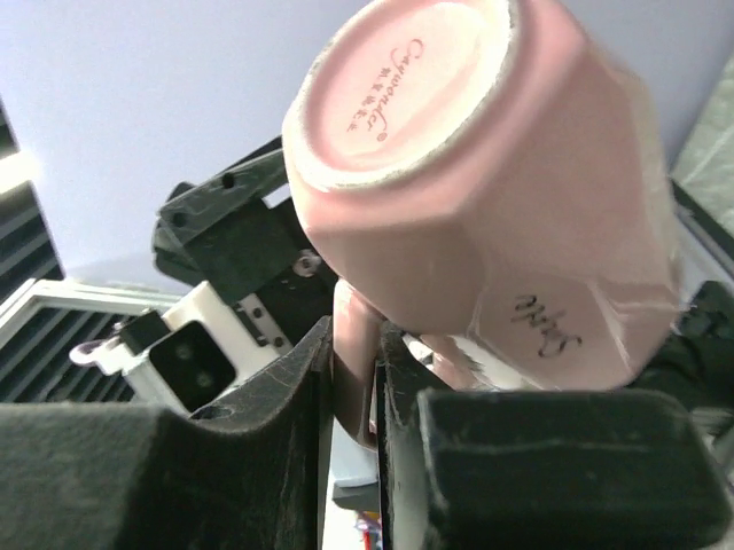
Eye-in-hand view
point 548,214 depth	3.3 in.
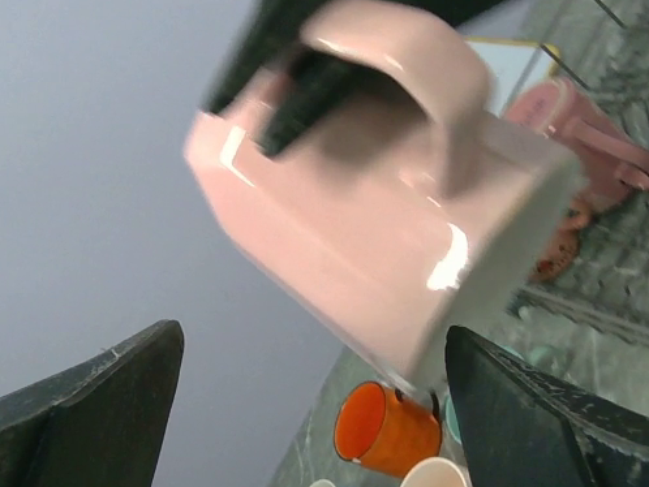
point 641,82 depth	22.0 in.
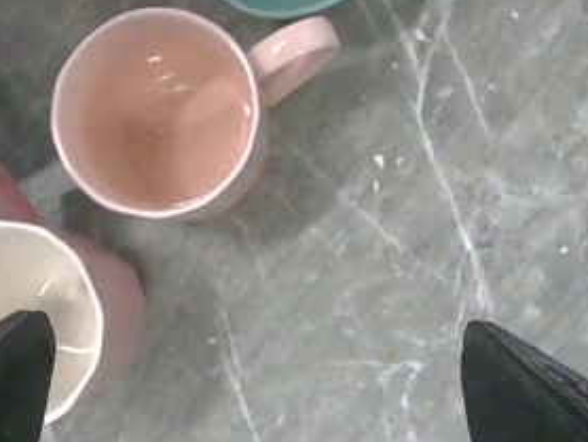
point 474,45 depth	16.7 in.
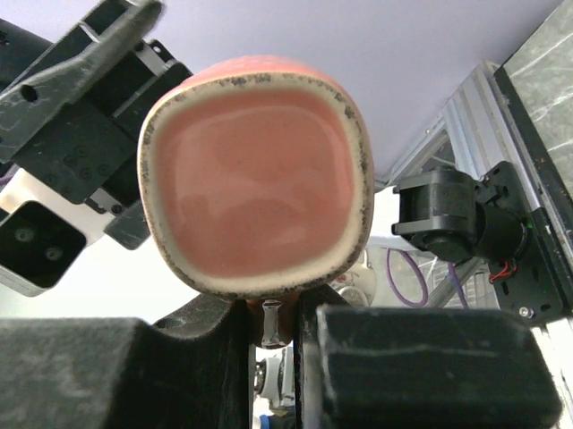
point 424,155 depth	25.8 in.
